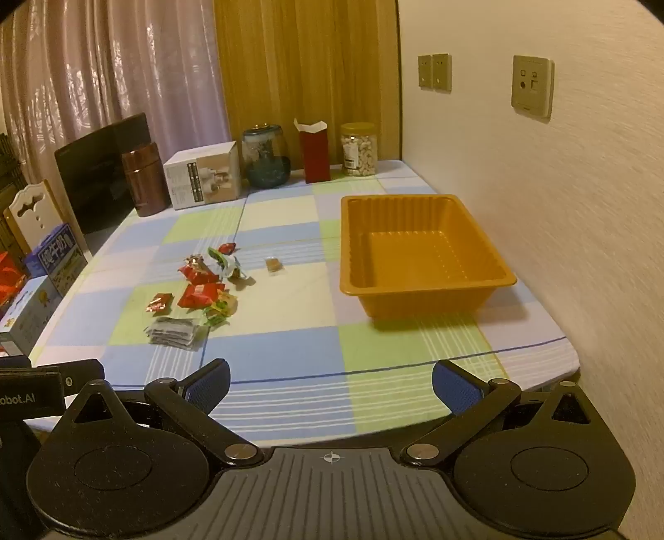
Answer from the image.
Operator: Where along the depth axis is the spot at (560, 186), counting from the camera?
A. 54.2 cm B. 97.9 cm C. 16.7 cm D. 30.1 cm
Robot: D. 30.1 cm
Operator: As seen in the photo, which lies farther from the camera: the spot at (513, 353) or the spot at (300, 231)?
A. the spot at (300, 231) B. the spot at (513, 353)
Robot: A. the spot at (300, 231)
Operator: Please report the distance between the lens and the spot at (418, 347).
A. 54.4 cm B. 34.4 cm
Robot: B. 34.4 cm
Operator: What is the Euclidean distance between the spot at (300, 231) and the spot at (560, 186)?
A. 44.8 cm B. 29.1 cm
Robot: A. 44.8 cm
